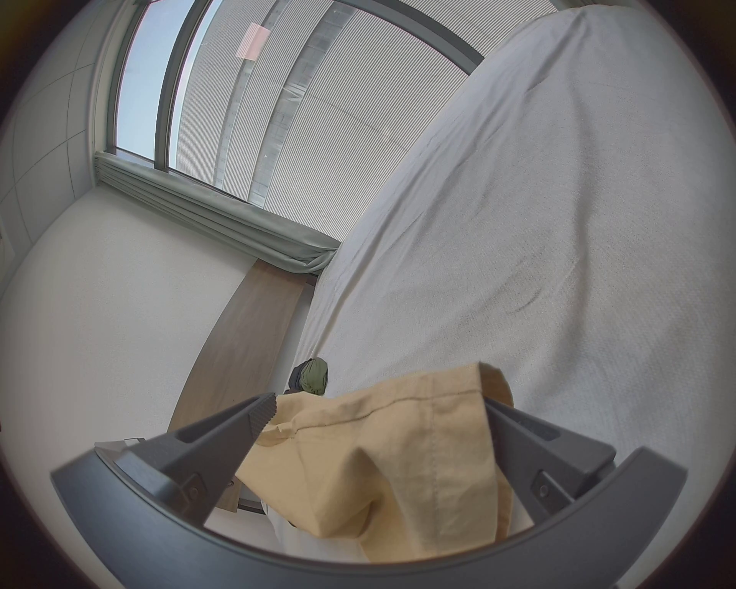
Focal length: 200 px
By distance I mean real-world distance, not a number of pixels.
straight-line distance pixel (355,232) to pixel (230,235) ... 0.858 metres
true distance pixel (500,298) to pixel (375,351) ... 0.218 metres
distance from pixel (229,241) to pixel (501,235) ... 1.509 metres
